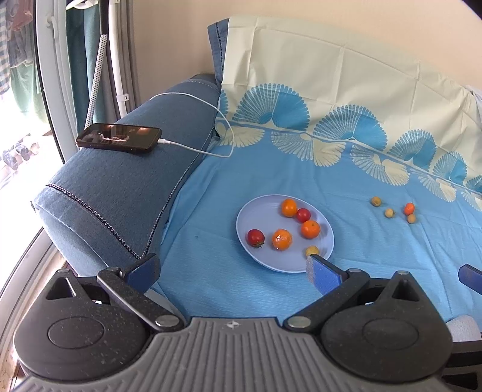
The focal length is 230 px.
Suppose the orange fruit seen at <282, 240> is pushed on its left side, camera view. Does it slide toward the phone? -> no
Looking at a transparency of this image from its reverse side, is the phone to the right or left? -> right
